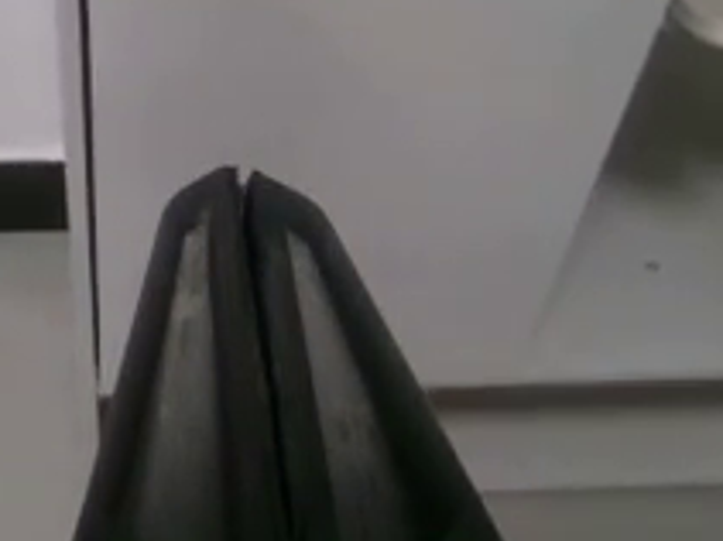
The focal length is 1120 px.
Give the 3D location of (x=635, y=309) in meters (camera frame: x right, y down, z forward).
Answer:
(0.156, 0.024, 0.698)

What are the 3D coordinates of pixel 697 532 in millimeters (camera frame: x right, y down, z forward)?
(214, 173, 784)

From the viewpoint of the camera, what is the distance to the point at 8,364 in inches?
29.43

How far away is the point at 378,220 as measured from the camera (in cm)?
53.3

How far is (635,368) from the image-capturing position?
676 mm

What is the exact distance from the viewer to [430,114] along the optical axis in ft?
1.609

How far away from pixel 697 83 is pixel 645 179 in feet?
0.336

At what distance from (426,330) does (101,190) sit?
0.203 meters

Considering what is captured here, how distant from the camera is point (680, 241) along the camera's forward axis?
2.406 ft

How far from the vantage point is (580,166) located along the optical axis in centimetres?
53.5

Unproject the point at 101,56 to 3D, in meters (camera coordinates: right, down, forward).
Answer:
(-0.103, -0.084, 0.428)

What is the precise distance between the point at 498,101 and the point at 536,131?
0.094 feet

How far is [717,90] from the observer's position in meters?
0.817

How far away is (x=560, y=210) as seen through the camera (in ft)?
1.820

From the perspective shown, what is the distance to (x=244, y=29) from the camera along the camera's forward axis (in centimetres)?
43.4
